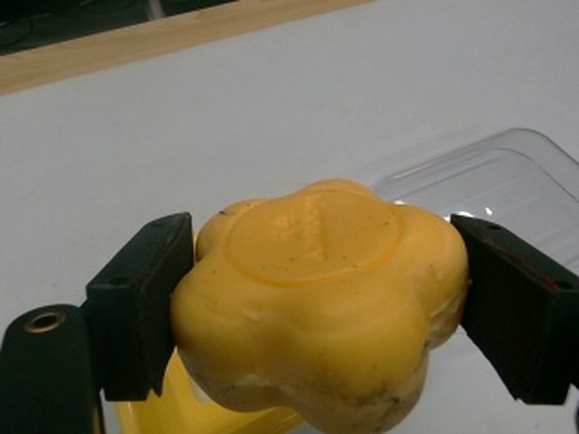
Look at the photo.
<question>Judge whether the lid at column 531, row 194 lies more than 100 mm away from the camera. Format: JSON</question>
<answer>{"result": true}</answer>
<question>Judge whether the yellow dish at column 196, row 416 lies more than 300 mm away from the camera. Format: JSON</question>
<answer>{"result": false}</answer>
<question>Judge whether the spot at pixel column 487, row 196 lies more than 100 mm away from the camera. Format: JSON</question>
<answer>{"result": true}</answer>
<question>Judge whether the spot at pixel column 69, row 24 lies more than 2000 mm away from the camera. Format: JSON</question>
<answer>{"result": false}</answer>
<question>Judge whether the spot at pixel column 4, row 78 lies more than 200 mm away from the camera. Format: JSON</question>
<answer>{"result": true}</answer>
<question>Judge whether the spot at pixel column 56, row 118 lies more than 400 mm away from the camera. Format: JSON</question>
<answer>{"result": false}</answer>
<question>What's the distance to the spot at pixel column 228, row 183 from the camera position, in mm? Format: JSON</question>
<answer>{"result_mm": 247}</answer>
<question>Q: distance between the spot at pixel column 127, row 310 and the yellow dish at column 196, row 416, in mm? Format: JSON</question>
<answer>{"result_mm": 117}</answer>
